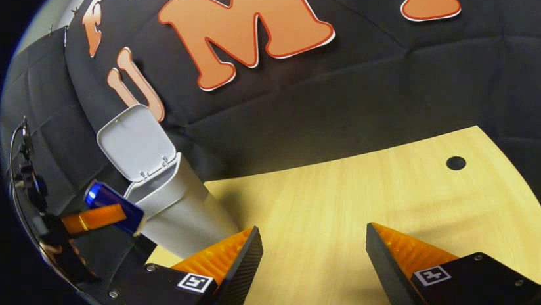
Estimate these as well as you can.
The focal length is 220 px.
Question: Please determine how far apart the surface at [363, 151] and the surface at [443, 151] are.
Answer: 26.2cm

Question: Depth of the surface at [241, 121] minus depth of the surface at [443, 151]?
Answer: 20.4cm

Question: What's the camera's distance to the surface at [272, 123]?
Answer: 66.3cm

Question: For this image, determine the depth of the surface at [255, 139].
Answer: 71.5cm

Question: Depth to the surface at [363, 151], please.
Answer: 65.4cm

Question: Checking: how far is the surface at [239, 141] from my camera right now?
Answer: 73.4cm

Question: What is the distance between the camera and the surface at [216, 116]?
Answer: 68.1cm

